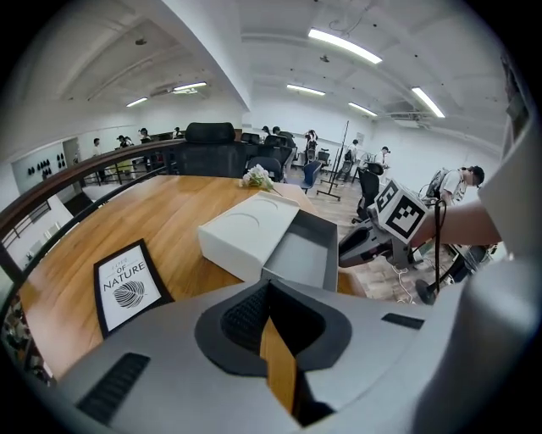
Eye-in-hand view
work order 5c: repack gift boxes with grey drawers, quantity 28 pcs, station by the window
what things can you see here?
wooden table, open white and grey box, black-bordered nature print, white flowers, office chairs, people, grippers

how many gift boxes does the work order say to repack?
it says to repack 28 pcs.

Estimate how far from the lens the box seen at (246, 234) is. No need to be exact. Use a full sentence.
The depth of the box seen at (246, 234) is 230 millimetres.

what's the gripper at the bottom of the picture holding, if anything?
nothing, it looks empty

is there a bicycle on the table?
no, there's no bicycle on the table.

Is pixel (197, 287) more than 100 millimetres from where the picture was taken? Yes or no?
yes

